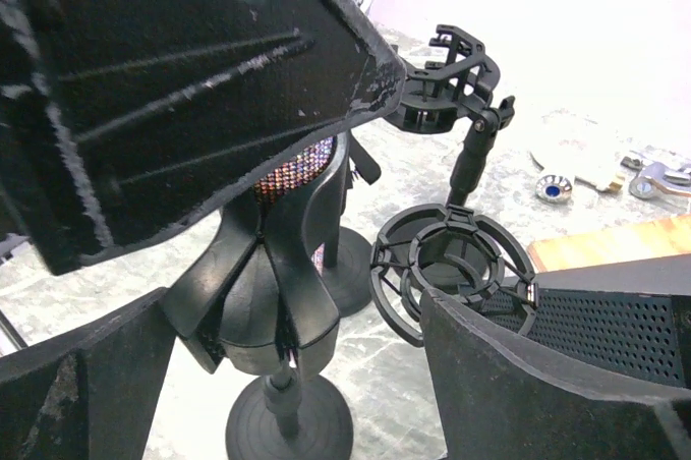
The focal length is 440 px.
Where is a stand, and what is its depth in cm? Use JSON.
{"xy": [288, 437], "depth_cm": 36.9}
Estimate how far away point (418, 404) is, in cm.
39.8
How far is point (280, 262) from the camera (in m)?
0.13
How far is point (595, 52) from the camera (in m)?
0.57
